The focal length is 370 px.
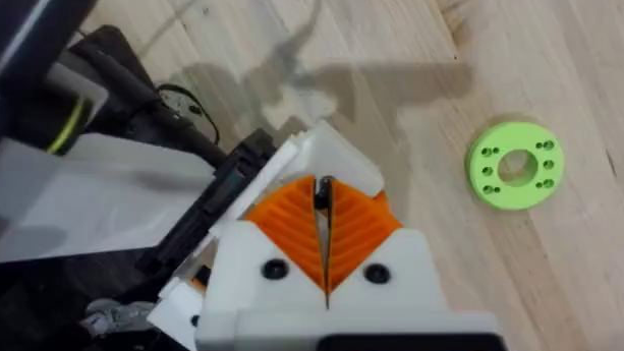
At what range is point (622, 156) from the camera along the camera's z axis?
367mm

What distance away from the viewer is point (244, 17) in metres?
0.369

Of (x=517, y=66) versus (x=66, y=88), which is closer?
(x=66, y=88)

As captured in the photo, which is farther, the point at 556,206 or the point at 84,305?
the point at 84,305

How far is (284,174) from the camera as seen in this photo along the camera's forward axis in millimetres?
206

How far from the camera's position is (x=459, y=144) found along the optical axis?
38.0 centimetres

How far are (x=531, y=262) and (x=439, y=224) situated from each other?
0.111 m

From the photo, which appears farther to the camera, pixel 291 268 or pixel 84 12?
pixel 291 268

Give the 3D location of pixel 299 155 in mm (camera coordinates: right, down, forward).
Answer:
(-7, -11, 204)

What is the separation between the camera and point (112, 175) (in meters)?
0.154

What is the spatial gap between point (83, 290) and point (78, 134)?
1.656 m

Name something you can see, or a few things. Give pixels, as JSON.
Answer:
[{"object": "screw", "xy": [322, 191]}]

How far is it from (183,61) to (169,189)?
0.241m

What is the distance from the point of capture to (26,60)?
9.0 cm

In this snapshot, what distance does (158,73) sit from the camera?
15.40 inches

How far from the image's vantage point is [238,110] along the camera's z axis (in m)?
0.393

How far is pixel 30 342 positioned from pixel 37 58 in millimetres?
1968

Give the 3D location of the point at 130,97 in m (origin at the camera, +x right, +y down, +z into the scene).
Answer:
(-0.102, -0.044, 0.212)
